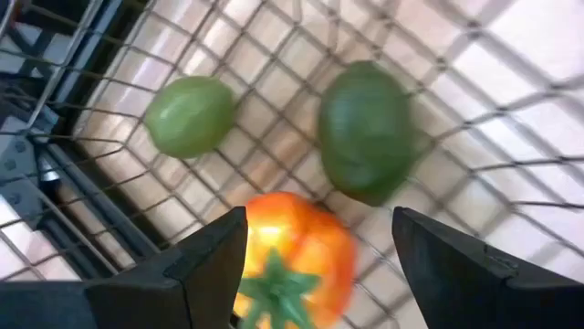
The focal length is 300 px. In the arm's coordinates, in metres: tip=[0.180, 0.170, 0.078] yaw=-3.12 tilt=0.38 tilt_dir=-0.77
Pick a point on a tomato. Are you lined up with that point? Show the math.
Tomato: pixel (295, 229)
Spot straight below the gripper: (339, 196)
Gap right in the image ≈ -0.019 m
Gap up in the image ≈ -0.015 m
Image right, in the arm's axes = (cos(yaw), sin(yaw)) = (cos(-3.12), sin(-3.12)) = (-1.000, -0.022)
Image up, in the arm's axes = (-sin(yaw), cos(yaw)) = (0.022, -1.000)
Move = gap right × image right + gap up × image up = -0.019 × (-1.000, -0.022) + (-0.015) × (0.022, -1.000) = (0.019, 0.015) m
New position = tip + move = (0.180, 0.170) + (0.019, 0.015) = (0.199, 0.185) m
Length of the move = √(0.019² + 0.015²) = 0.024 m
Lined up (within 0.02 m)? 0.024 ≥ 0.02, so no
